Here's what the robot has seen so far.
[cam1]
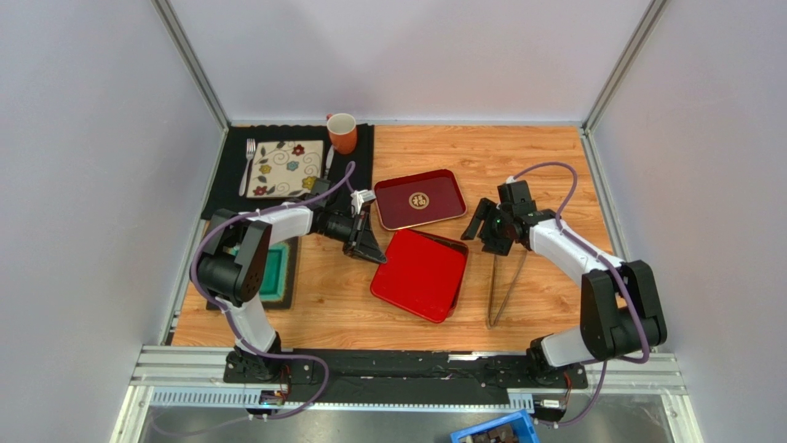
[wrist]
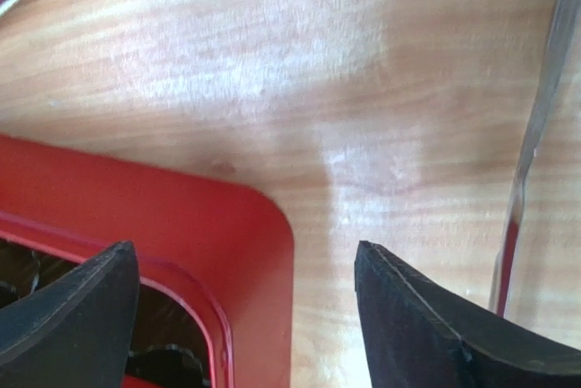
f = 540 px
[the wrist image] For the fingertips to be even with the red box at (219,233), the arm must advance 1.9 cm.
